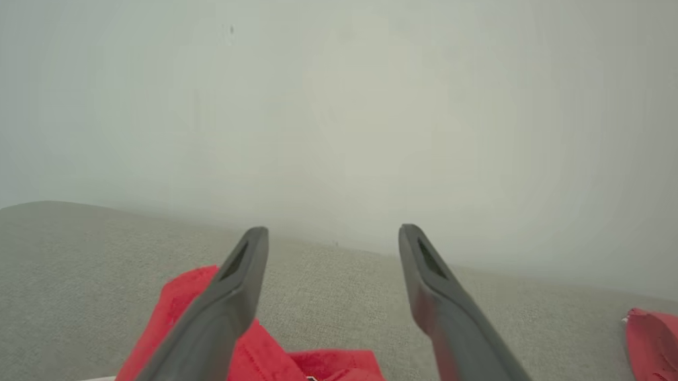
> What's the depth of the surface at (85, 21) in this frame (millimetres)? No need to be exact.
568 mm.
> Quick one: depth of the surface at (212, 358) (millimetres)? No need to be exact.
66 mm.
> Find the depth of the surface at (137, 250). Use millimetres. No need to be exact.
406 mm.
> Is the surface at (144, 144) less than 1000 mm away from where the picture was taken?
Yes.
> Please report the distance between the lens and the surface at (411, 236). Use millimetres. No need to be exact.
103 mm.
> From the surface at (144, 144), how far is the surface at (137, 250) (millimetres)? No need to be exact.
281 mm.
